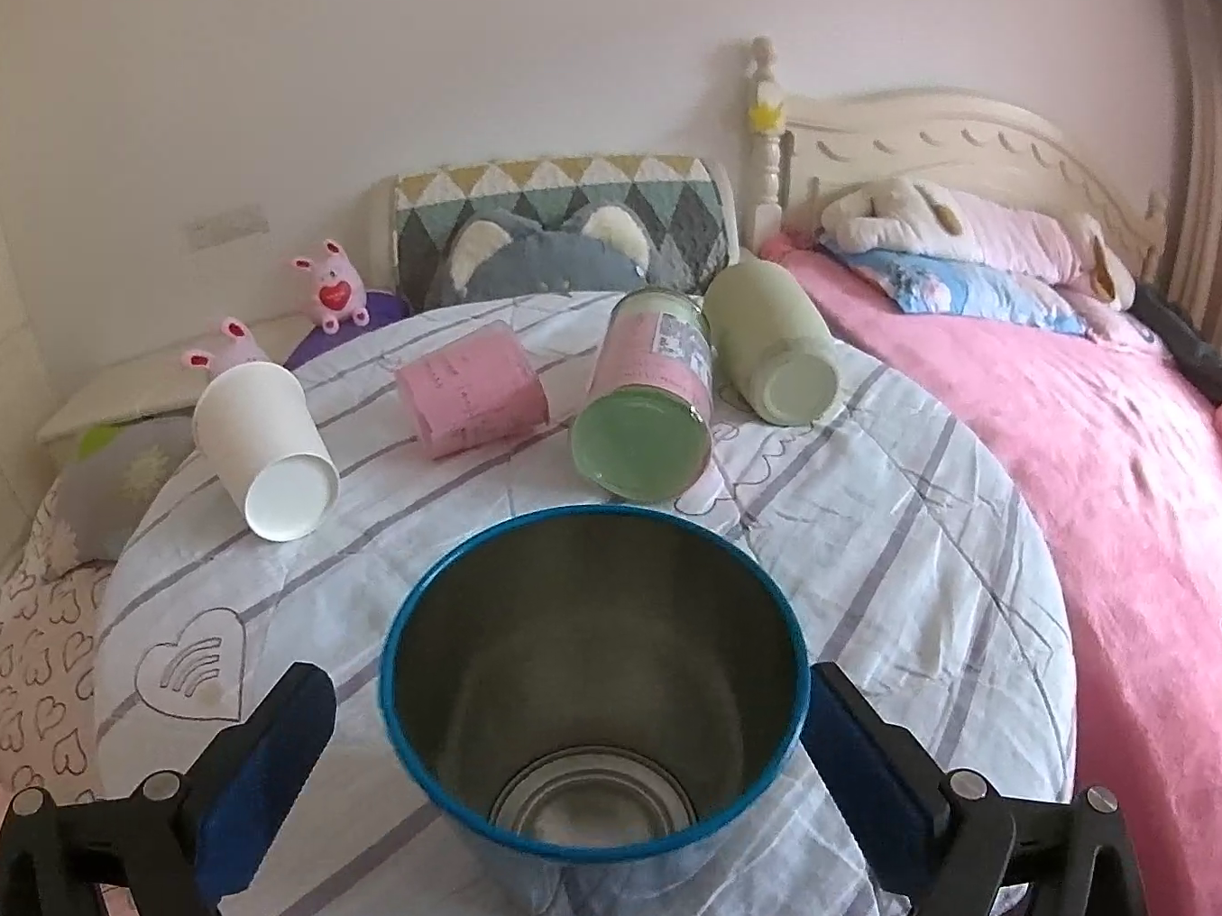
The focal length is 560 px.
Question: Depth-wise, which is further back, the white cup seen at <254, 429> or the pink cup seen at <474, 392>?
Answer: the pink cup

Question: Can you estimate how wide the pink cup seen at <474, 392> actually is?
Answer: approx. 2.7 inches

